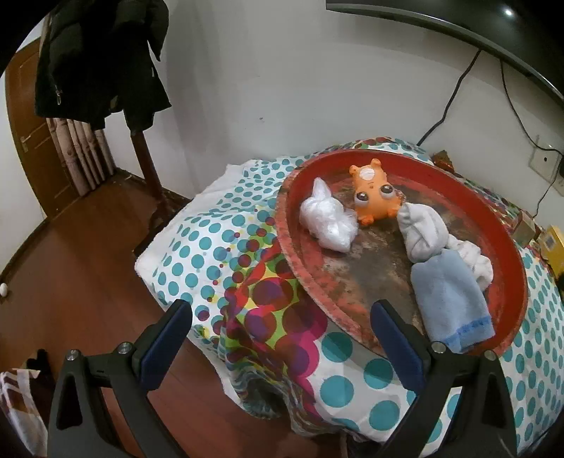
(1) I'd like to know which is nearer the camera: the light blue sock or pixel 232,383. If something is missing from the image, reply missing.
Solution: light blue sock
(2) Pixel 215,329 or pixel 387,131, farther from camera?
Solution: pixel 387,131
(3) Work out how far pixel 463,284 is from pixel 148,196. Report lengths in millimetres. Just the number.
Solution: 1772
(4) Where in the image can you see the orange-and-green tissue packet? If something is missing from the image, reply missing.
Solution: missing
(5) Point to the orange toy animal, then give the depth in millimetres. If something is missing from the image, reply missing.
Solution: 375,191, 219 millimeters
